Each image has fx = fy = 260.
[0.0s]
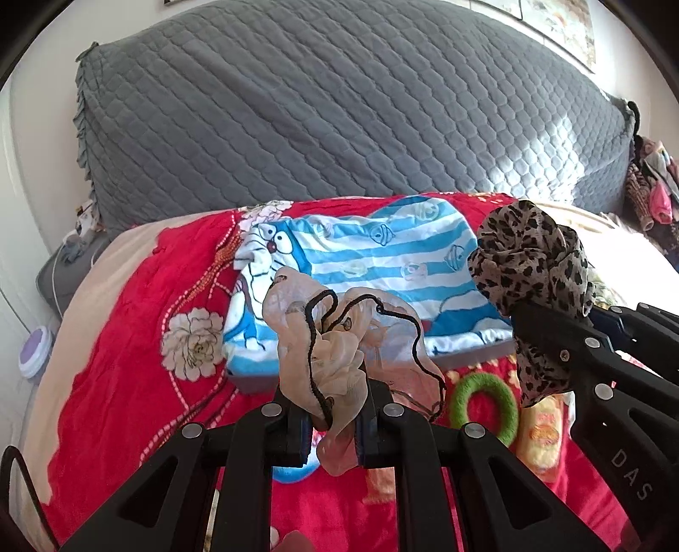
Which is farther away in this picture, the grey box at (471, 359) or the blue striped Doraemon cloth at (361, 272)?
The blue striped Doraemon cloth
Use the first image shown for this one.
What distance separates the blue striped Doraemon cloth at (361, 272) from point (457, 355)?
Approximately 17.0 cm
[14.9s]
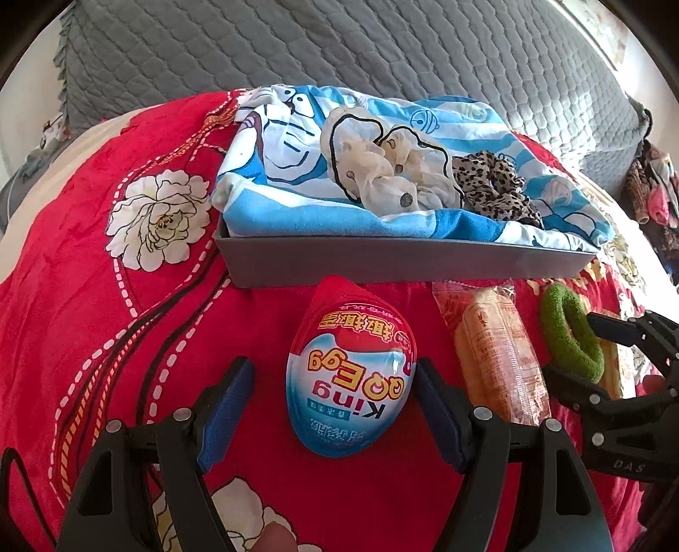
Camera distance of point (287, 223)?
Approximately 10.3 cm
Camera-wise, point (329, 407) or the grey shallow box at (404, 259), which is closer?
Point (329, 407)
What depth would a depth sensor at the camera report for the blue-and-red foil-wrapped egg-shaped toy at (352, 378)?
Approximately 8.3 cm
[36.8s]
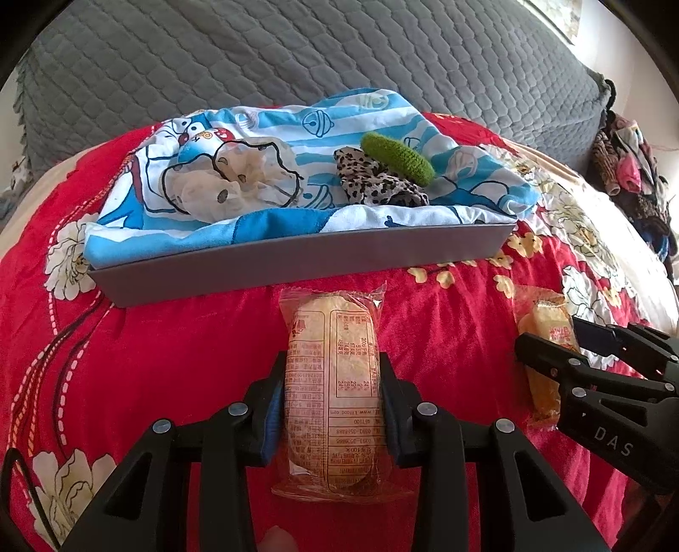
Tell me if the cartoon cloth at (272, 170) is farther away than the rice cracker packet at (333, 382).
Yes
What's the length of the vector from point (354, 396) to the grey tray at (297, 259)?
Approximately 8.1 cm
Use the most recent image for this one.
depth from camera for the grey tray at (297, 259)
Approximately 14.3 cm
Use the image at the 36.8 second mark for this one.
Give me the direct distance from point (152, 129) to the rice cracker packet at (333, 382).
Approximately 45.0 cm
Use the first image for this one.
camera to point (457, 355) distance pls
Approximately 21.8 cm
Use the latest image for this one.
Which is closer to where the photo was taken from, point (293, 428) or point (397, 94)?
Point (293, 428)
